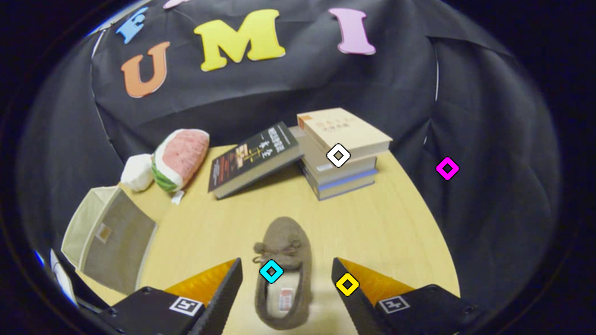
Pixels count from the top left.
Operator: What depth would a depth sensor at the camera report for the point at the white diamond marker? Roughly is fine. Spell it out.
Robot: thirty-eight centimetres
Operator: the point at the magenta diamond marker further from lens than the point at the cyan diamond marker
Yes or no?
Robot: yes
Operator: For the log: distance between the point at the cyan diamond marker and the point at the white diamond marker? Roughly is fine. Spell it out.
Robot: twenty-nine centimetres
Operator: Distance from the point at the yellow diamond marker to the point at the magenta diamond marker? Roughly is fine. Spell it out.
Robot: eighty-seven centimetres
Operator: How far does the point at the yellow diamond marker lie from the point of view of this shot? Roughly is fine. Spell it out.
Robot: ten centimetres
